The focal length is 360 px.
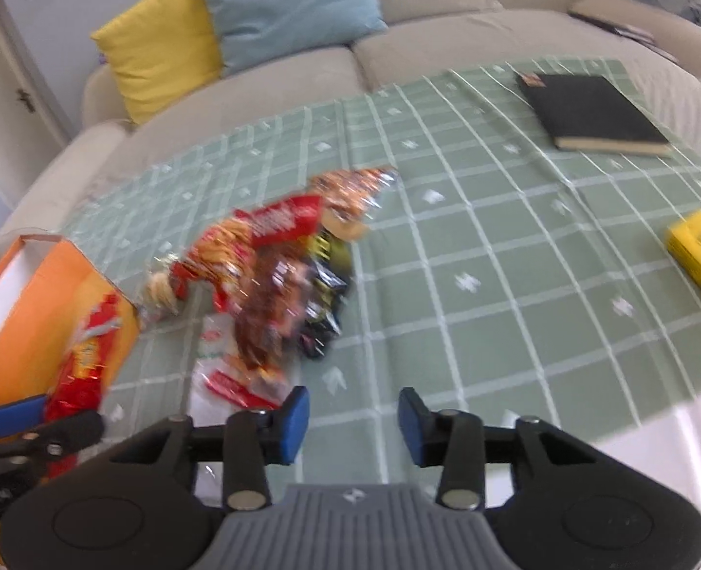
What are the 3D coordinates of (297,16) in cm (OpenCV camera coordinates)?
(-13.1, -66.0, 71.1)

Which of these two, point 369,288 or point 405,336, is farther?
point 369,288

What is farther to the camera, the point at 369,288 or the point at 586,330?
the point at 369,288

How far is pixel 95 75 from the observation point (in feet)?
3.045

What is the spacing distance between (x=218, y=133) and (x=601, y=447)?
2.134 ft

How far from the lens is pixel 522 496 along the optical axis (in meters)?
0.052

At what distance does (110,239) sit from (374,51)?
0.593m

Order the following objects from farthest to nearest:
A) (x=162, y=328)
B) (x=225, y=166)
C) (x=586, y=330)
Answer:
1. (x=225, y=166)
2. (x=162, y=328)
3. (x=586, y=330)

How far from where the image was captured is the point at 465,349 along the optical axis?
0.662 ft

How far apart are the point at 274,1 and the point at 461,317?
0.911 meters

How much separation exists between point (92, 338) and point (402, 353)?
0.176 m

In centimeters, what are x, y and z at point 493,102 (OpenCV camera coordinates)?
(17.4, -22.8, 38.6)

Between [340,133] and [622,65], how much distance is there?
520 mm

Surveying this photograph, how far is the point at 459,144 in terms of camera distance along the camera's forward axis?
13.32 inches

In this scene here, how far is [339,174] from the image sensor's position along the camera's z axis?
12.48 inches

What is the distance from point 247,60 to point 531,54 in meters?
0.671

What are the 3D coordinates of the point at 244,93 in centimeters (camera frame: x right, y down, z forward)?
(-21.5, -38.9, 64.7)

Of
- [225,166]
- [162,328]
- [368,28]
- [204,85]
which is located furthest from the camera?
[204,85]

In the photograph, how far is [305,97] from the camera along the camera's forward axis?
0.554 meters

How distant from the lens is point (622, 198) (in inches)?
9.38

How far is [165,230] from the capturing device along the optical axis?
39.9 cm

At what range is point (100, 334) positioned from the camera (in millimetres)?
160

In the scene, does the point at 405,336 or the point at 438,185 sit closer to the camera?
the point at 405,336
